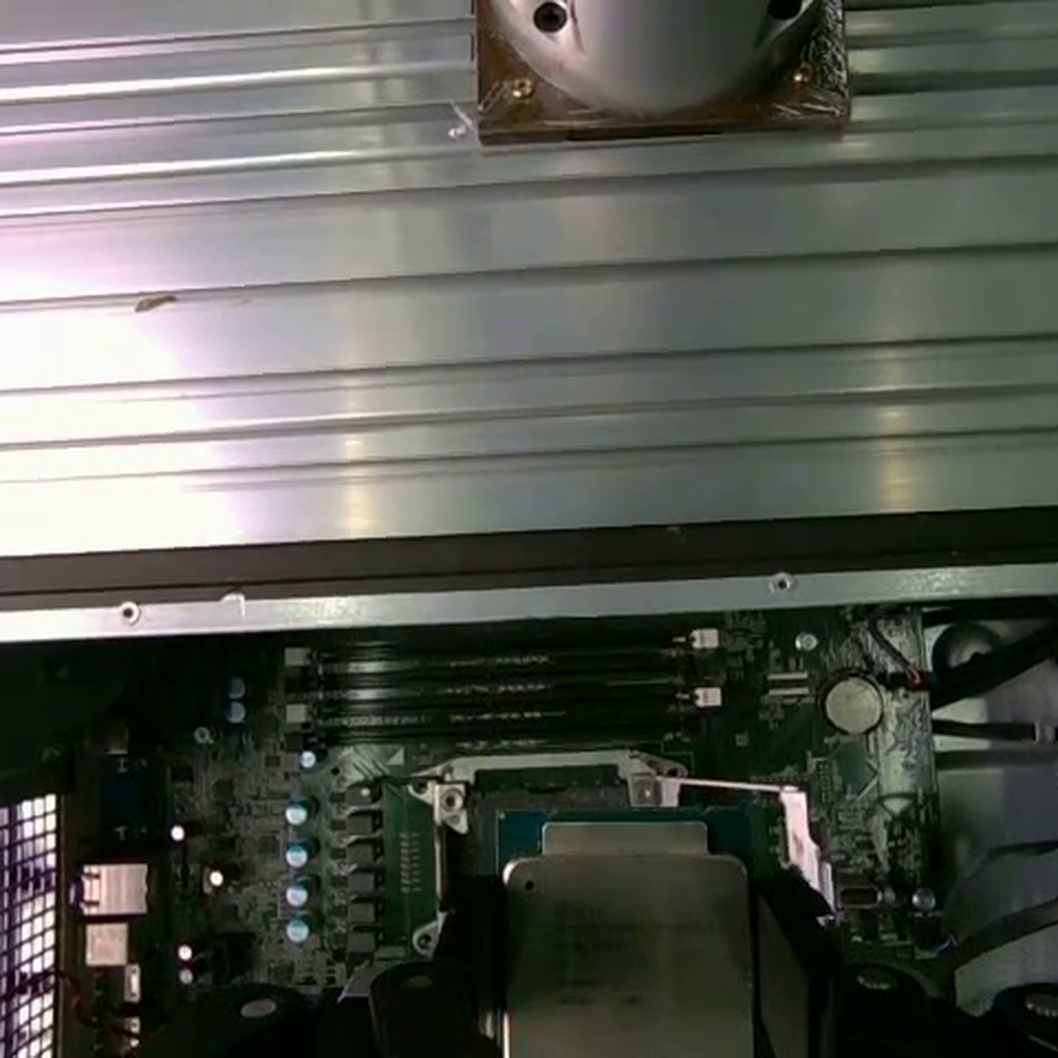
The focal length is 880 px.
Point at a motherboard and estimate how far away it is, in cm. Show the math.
Position in the image: (325, 816)
Edge pixels: (171, 820), (932, 778)
Size in the image = sqrt((932 - 171)^2 + (820 - 778)^2) = 762 px
Physical size: about 28.3 cm
Distance from the camera = focal length * physical size / size in the image = 880 * 28.3 / 762 = 32.7 cm
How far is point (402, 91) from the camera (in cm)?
38.5
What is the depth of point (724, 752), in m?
0.32
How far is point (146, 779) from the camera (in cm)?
32.6
